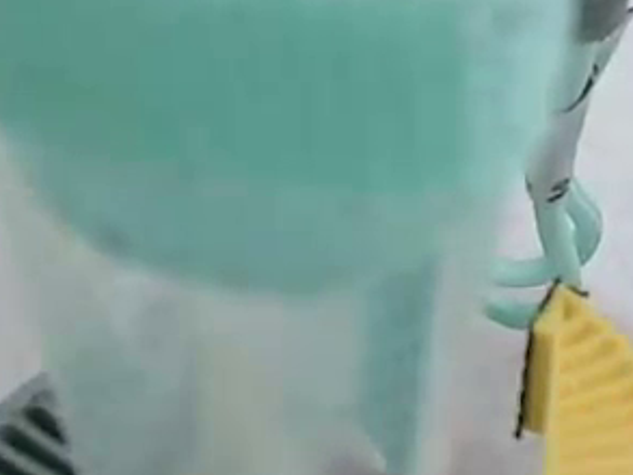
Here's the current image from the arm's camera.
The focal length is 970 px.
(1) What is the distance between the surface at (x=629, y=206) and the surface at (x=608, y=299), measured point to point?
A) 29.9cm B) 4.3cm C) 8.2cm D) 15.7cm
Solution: B)
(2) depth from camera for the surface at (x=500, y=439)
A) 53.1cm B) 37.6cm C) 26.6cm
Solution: C)
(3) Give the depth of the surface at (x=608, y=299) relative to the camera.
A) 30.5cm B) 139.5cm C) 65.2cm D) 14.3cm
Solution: A)
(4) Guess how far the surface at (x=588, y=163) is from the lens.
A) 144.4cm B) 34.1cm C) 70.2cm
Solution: B)
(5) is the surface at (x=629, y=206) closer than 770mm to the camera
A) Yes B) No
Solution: A)
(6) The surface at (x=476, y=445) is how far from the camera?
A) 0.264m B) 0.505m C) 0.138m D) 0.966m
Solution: A)
